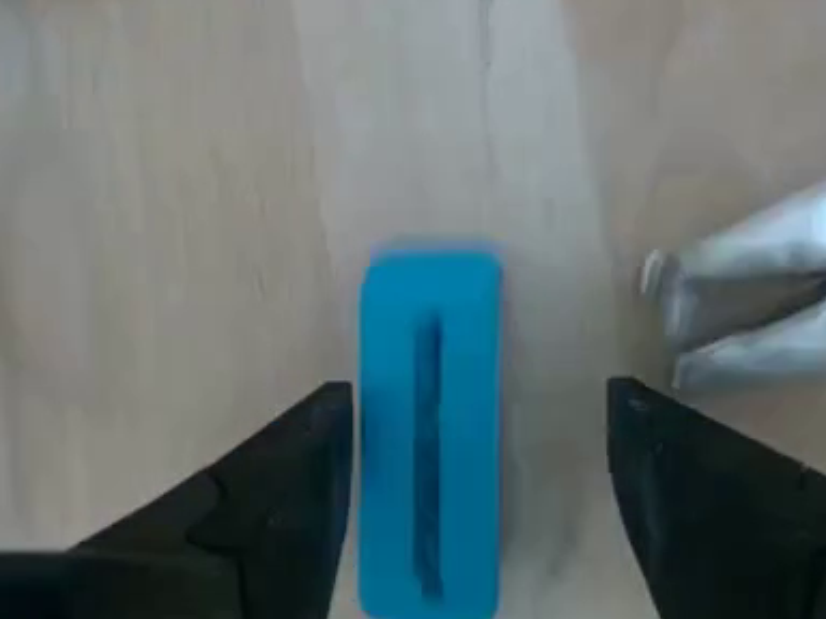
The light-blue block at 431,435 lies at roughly 11.3 cm from the camera.
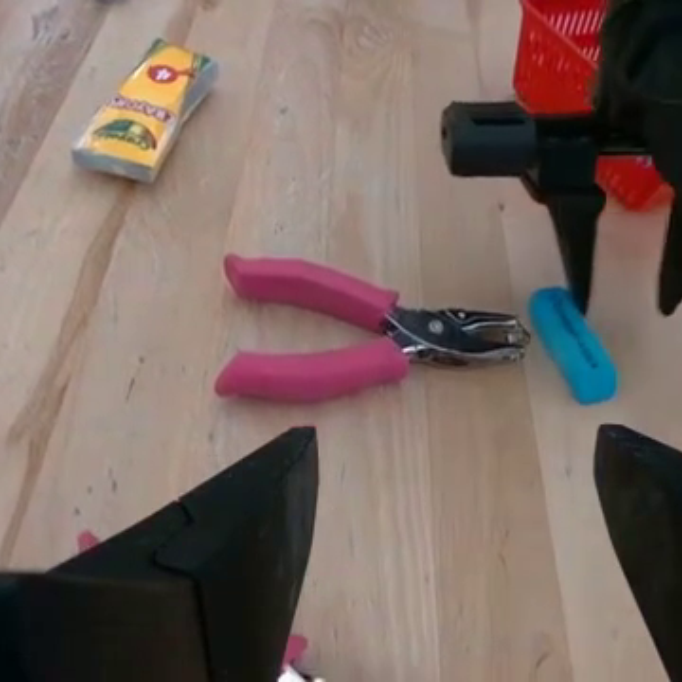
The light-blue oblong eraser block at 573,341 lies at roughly 28.0 cm from the camera.
